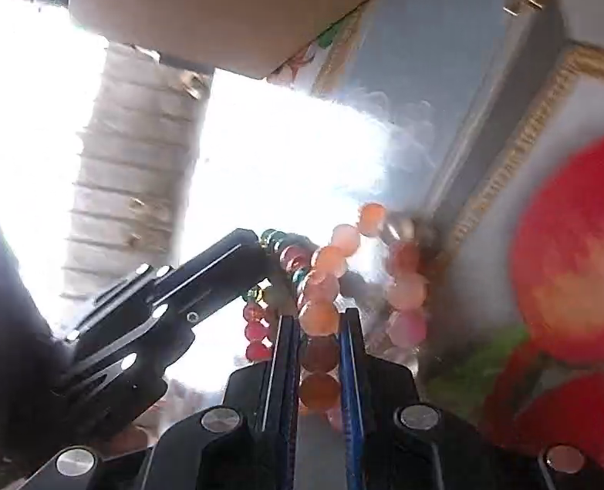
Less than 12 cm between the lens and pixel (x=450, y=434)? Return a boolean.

True

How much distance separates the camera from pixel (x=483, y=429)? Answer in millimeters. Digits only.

118

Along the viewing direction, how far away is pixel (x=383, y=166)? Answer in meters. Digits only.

0.176

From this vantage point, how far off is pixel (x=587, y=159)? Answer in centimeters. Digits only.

10.0

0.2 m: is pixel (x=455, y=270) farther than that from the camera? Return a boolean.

False

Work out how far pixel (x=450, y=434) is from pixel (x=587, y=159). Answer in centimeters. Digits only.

7.4

